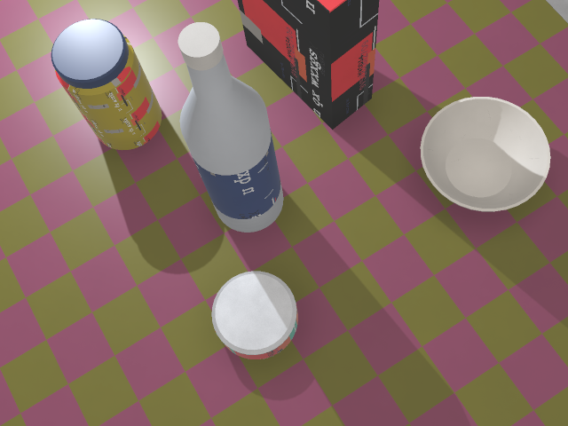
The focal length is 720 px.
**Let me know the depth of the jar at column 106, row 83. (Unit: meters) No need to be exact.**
0.71 metres.

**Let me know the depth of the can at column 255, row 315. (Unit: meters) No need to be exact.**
0.71 metres.

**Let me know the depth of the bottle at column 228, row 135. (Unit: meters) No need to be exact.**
0.59 metres.

